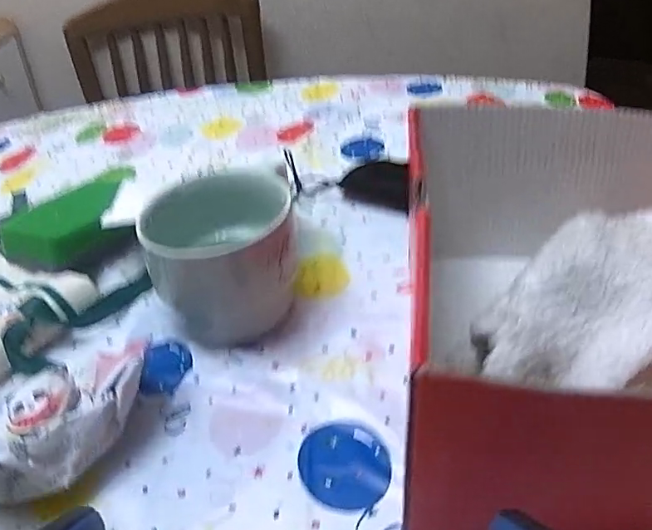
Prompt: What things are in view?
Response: A pale cup, an open box with something fluffy inside, a green object, a wrapped item, a dark object, a patterned tablecloth and a wooden chair.

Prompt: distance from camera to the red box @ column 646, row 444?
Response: 17.4 centimeters.

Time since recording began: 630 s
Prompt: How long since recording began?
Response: 630 seconds

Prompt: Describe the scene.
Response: A table is covered with a white cloth printed with colorful balloons. On it are a pale cup, an open red box holding something white and fluffy, a green block-like object and a few other items. A wooden chair stands behind the table near a plain wall.

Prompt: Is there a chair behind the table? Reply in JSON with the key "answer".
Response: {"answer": "yes"}

